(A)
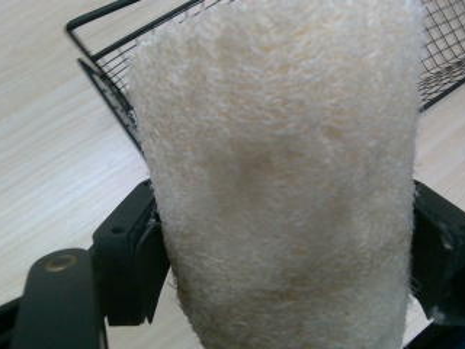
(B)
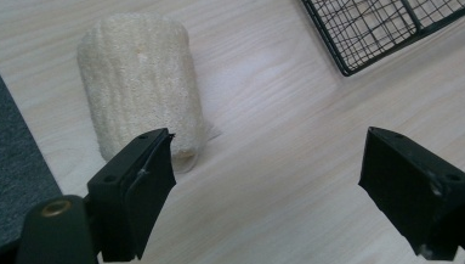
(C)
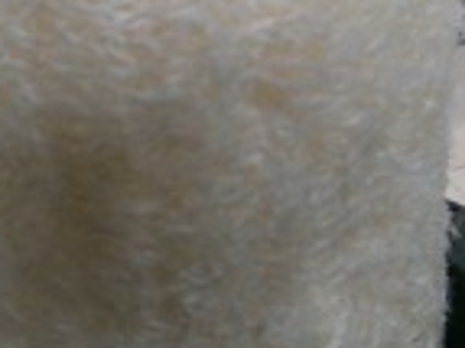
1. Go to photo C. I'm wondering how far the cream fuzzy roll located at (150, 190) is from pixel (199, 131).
0.6 centimetres
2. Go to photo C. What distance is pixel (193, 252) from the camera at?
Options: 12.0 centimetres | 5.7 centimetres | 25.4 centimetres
5.7 centimetres
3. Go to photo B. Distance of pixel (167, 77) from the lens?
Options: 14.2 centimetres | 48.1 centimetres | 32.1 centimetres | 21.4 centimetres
14.2 centimetres
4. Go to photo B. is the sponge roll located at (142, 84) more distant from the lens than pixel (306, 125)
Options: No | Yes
No
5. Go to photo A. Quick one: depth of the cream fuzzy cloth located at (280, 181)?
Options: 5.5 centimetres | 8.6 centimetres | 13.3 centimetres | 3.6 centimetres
5.5 centimetres
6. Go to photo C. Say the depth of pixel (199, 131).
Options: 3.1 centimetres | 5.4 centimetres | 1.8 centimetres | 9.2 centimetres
5.4 centimetres
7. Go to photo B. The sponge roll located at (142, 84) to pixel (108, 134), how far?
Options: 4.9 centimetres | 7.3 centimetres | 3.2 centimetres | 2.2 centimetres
3.2 centimetres
